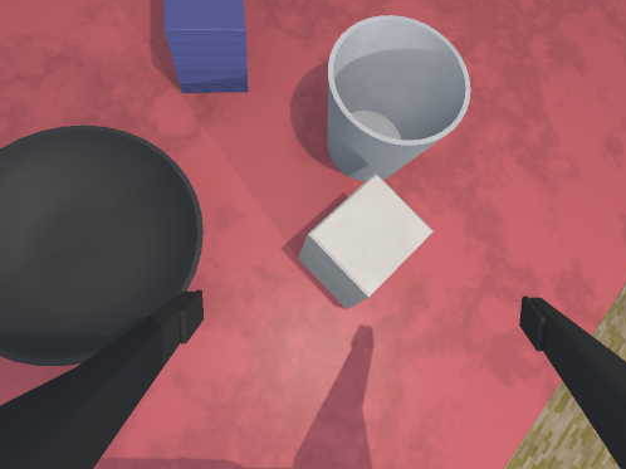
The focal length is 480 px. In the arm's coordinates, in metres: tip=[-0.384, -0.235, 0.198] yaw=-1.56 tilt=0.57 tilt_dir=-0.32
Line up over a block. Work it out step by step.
Block: pixel (363, 242)
Going straight down, the gripper lands at: (308, 332)
Offset right in the picture ≈ 0.020 m
Offset up in the picture ≈ 0.044 m
Picture right, in the arm's axes = (cos(yaw), sin(yaw)) = (cos(-1.56), sin(-1.56)) = (0.011, -1.000)
Picture up, in the arm's axes = (-sin(yaw), cos(yaw)) = (1.000, 0.011)
Move = offset right × picture right + offset up × picture up = 0.020 × (0.011, -1.000) + 0.044 × (1.000, 0.011) = (0.044, -0.020) m
New position = tip + move = (-0.384, -0.235) + (0.044, -0.020) = (-0.340, -0.255) m
Distance to move = √(0.044² + (-0.020)²) = 0.048 m
Lined up before moving (within 0.02 m)? 0.048 ≥ 0.02, so no
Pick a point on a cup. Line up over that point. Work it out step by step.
Cup: pixel (391, 94)
Going straight down, the gripper lands at: (308, 332)
Offset right in the picture ≈ 0.048 m
Offset up in the picture ≈ 0.160 m
Picture right, in the arm's axes = (cos(yaw), sin(yaw)) = (cos(-1.56), sin(-1.56)) = (0.011, -1.000)
Picture up, in the arm's axes = (-sin(yaw), cos(yaw)) = (1.000, 0.011)
Move = offset right × picture right + offset up × picture up = 0.048 × (0.011, -1.000) + 0.160 × (1.000, 0.011) = (0.161, -0.046) m
New position = tip + move = (-0.384, -0.235) + (0.161, -0.046) = (-0.223, -0.281) m
Distance to move = √(0.161² + (-0.046)²) = 0.167 m
Lined up before moving (within 0.02 m)? 0.167 ≥ 0.02, so no
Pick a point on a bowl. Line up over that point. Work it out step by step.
Bowl: pixel (89, 240)
Going straight down, the gripper lands at: (308, 332)
Offset right in the picture ≈ -0.136 m
Offset up in the picture ≈ 0.049 m
Picture right, in the arm's axes = (cos(yaw), sin(yaw)) = (cos(-1.56), sin(-1.56)) = (0.011, -1.000)
Picture up, in the arm's axes = (-sin(yaw), cos(yaw)) = (1.000, 0.011)
Move = offset right × picture right + offset up × picture up = -0.136 × (0.011, -1.000) + 0.049 × (1.000, 0.011) = (0.048, 0.137) m
New position = tip + move = (-0.384, -0.235) + (0.048, 0.137) = (-0.336, -0.098) m
Distance to move = √(0.048² + 0.137²) = 0.145 m
Lined up before moving (within 0.02 m)? 0.145 ≥ 0.02, so no
